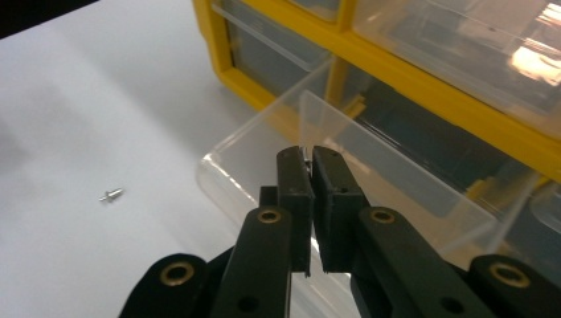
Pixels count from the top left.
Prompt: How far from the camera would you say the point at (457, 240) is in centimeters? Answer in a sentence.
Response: The point at (457, 240) is at a depth of 14.9 cm.

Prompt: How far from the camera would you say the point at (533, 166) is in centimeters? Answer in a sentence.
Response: The point at (533, 166) is at a depth of 12.5 cm.

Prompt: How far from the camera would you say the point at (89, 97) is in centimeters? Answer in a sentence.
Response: The point at (89, 97) is at a depth of 30.0 cm.

